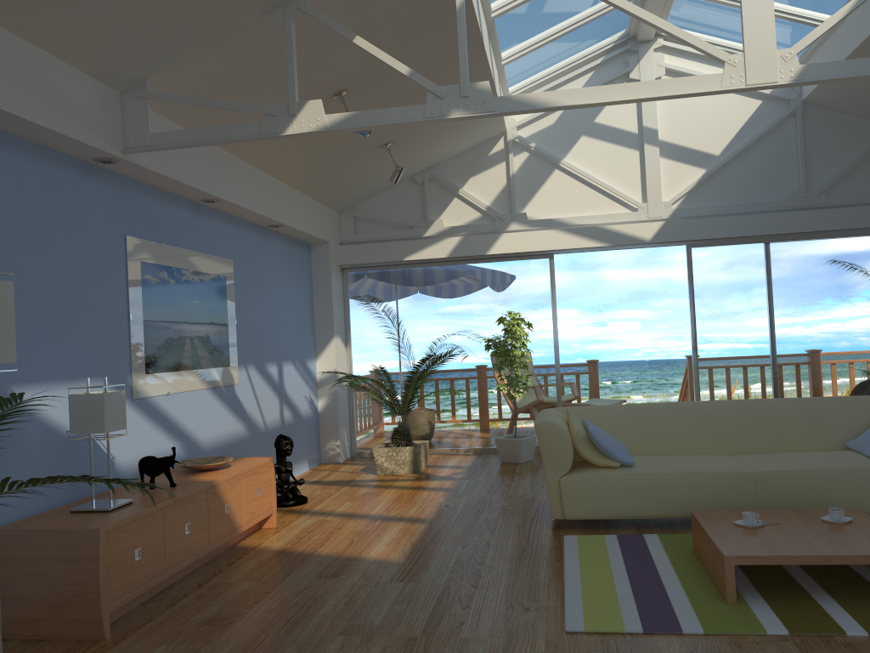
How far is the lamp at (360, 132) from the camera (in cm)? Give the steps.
Endpoints: (337, 91), (368, 138)
Actual span ~ 38.9 cm
Apparent span = sqrt((368 - 337)**2 + (138 - 91)**2) = 56 px
Focal length ~ 750 px
Distance from the camera = focal length * actual span / apparent span = 750 * 38.9 / 56 = 521.0 cm
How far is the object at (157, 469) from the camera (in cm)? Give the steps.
Endpoints: (171, 447), (171, 487)
Actual span ~ 21.1 cm
Apparent span = 487 - 447 = 40 px
Distance from the camera = focal length * actual span / apparent span = 750 * 21.1 / 40 = 395.6 cm
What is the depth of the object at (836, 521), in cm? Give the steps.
Endpoints: (820, 518), (852, 520)
Actual span ~ 14.9 cm
Apparent span = sqrt((852 - 820)**2 + (520 - 518)**2) = 32 px
Distance from the camera = focal length * actual span / apparent span = 750 * 14.9 / 32 = 349.2 cm
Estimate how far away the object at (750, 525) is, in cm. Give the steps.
Endpoints: (734, 523), (766, 523)
Actual span ~ 15.0 cm
Apparent span = 766 - 734 = 32 px
Distance from the camera = focal length * actual span / apparent span = 750 * 15.0 / 32 = 351.6 cm
